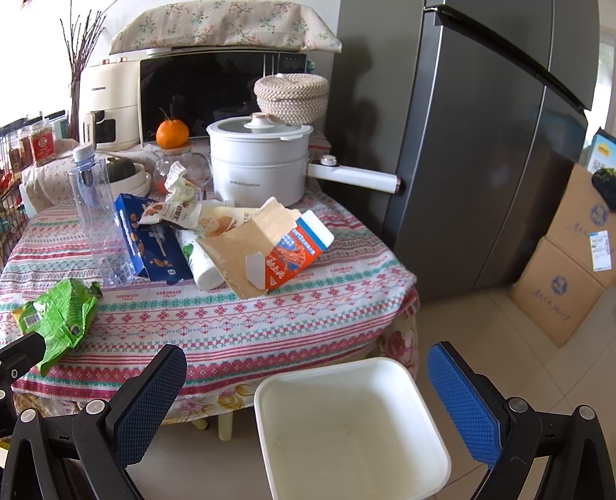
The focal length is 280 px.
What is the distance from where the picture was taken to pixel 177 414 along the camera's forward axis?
31.8cm

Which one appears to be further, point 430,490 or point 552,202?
point 552,202

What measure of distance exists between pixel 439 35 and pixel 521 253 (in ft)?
2.901

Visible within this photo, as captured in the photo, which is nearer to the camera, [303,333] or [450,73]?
[303,333]

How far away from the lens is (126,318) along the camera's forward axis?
352 millimetres

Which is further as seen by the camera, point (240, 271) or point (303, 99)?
point (303, 99)

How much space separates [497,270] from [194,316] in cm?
102.8

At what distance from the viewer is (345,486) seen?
38.4cm

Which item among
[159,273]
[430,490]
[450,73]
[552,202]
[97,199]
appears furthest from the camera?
[552,202]

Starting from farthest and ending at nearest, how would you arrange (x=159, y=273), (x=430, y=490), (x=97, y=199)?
1. (x=159, y=273)
2. (x=97, y=199)
3. (x=430, y=490)

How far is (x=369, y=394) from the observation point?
0.444 metres

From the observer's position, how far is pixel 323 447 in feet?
1.453

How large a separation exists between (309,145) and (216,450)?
87.7 centimetres

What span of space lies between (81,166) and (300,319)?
0.380 meters

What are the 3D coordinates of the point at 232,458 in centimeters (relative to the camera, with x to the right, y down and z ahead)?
(-15.7, 40.9, 47.2)

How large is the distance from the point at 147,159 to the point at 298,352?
2.121 ft

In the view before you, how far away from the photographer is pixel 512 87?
479 millimetres

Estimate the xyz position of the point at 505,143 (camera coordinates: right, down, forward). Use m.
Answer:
(0.512, -0.303, 0.577)

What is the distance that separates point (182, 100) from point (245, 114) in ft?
0.598

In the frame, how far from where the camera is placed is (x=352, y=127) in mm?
823

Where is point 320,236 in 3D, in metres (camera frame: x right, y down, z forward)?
(0.018, -0.036, 0.463)

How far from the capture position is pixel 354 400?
45.1 cm

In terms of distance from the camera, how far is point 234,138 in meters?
0.507
